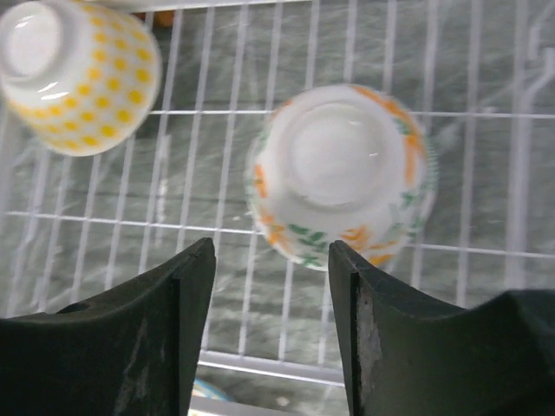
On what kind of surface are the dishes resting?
A white wire rack

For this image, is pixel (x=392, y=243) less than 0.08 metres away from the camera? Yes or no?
no

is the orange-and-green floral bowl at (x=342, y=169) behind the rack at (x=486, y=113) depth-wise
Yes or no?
no

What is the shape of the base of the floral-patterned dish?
The base of the floral-patterned dish is round.

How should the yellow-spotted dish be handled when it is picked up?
Gently, with a secure grip

